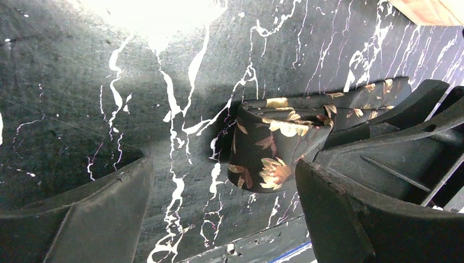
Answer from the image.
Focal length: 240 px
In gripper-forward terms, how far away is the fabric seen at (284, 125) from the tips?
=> 0.7 inches
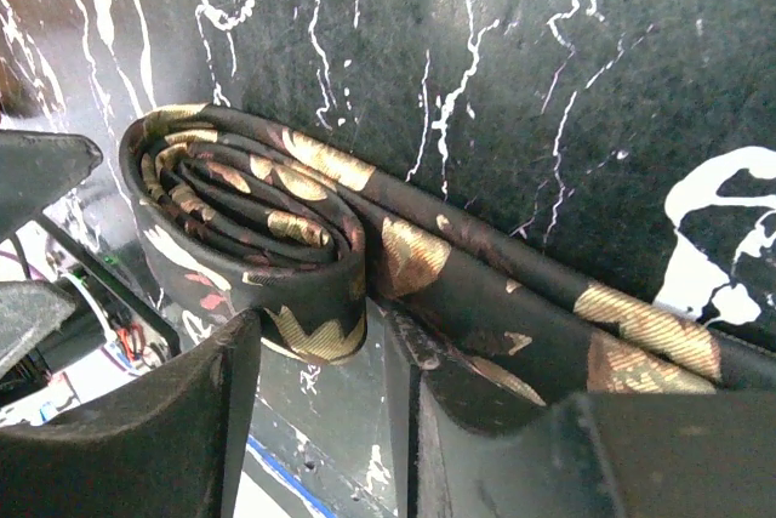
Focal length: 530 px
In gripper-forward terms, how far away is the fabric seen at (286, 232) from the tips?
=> 0.8 inches
